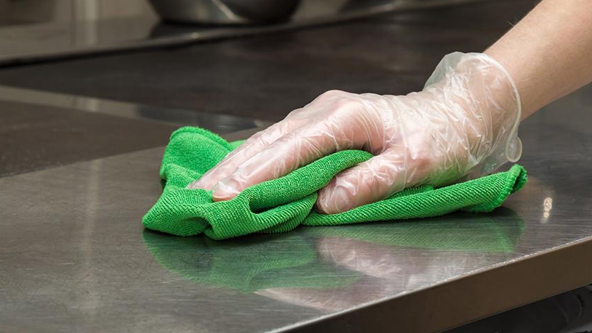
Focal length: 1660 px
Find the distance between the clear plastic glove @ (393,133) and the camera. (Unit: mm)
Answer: 1001
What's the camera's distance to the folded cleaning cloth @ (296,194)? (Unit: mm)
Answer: 946
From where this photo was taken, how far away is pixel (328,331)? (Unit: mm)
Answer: 806
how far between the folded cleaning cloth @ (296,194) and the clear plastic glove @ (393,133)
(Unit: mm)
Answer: 90
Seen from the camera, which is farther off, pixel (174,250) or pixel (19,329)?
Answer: pixel (174,250)
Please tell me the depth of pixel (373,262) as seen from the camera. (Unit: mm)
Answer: 893
